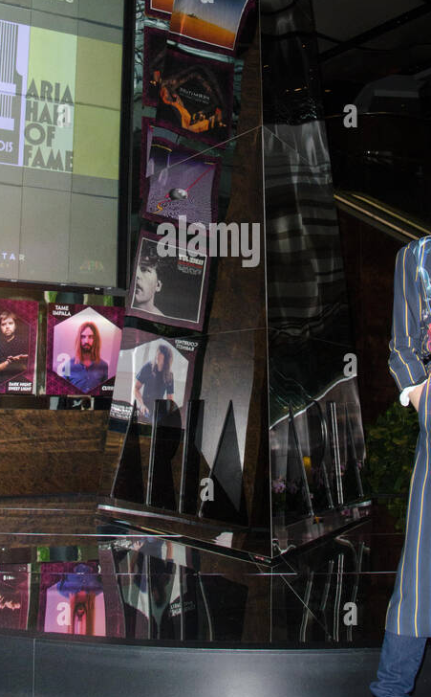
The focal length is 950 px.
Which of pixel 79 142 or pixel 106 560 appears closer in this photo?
pixel 106 560

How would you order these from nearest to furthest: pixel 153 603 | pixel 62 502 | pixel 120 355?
pixel 153 603
pixel 120 355
pixel 62 502

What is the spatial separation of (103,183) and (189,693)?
419cm

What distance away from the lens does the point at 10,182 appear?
5846 millimetres

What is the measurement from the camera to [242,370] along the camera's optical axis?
3937 millimetres

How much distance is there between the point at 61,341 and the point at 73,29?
2043mm

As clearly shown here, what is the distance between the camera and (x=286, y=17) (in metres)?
4.31

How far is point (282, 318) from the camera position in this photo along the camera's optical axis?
392cm

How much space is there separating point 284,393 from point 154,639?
4.87 ft

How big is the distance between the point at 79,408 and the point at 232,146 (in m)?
2.54

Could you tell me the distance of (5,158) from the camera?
5824 mm

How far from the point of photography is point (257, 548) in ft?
12.4

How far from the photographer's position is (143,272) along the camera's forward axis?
177 inches

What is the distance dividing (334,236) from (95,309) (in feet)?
6.94

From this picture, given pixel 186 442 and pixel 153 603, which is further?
pixel 186 442

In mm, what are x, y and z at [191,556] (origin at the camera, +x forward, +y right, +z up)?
(3961, -99, -851)

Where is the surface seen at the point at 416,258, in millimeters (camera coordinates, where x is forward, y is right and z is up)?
(2390, 508, 229)

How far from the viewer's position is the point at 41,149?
5953mm

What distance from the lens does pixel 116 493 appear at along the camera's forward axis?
467 centimetres

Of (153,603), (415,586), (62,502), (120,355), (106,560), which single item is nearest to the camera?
(415,586)

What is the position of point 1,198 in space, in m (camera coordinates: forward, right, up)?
(5.81, -1.33, 0.93)

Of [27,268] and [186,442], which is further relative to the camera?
[27,268]

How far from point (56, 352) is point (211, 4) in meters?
2.57
